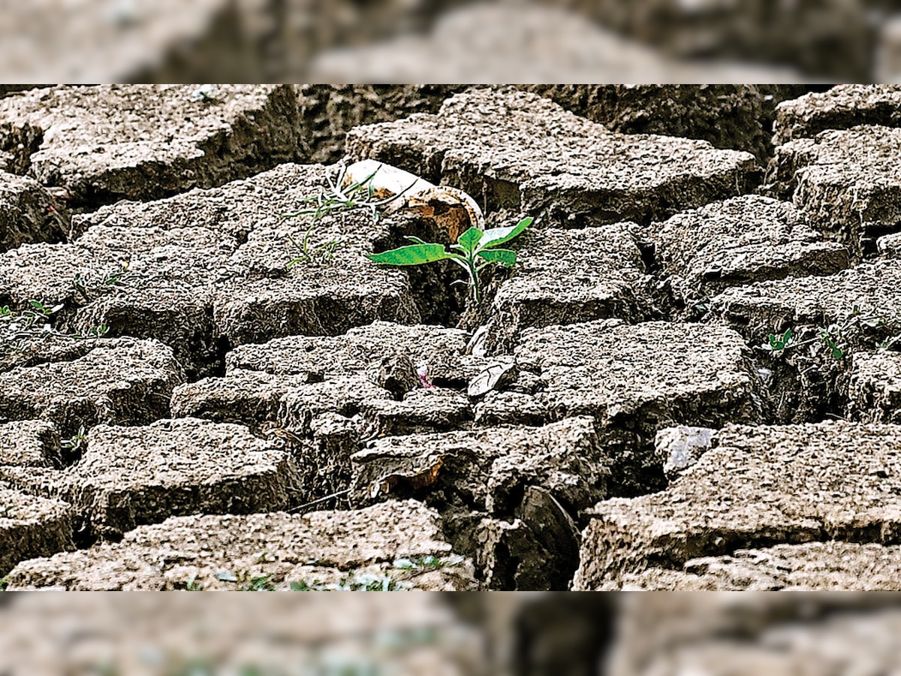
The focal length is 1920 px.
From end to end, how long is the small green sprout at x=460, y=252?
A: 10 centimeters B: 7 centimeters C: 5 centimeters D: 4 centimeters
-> B
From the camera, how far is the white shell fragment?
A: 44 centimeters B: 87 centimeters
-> B
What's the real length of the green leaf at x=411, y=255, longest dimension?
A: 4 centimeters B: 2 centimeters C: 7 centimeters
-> A
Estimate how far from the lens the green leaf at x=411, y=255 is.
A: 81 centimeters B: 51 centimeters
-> A
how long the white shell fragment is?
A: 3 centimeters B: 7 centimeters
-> B
